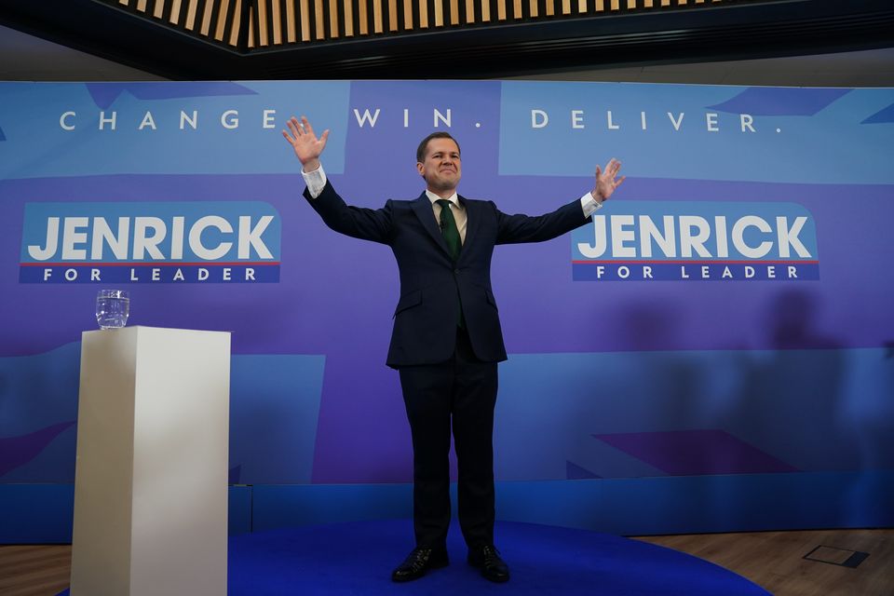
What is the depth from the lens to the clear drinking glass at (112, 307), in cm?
193.2
